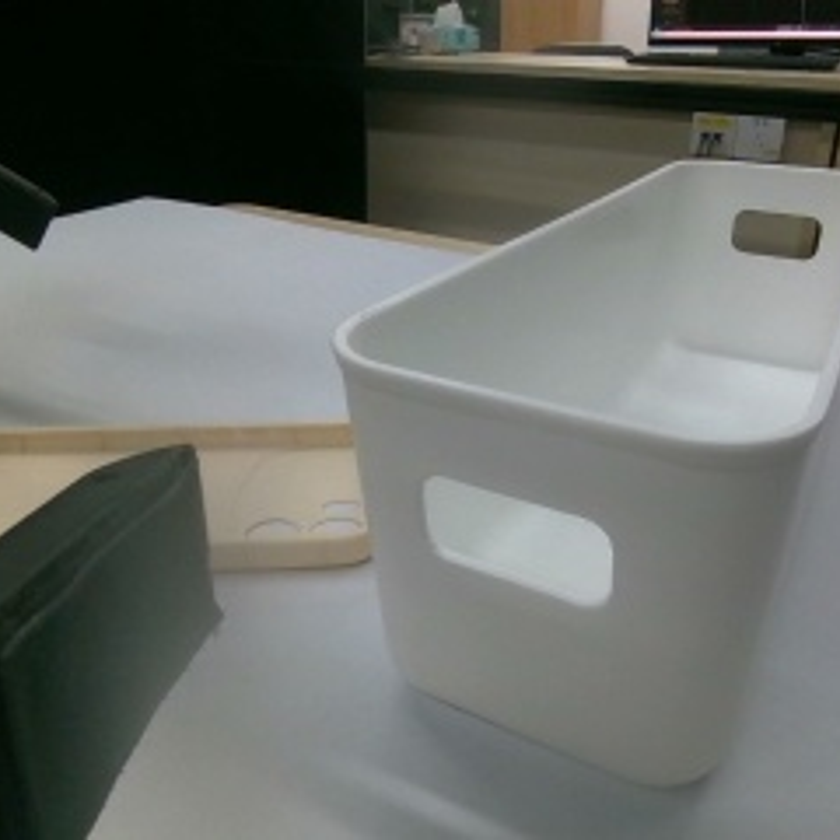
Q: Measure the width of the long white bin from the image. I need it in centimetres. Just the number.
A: 8.9
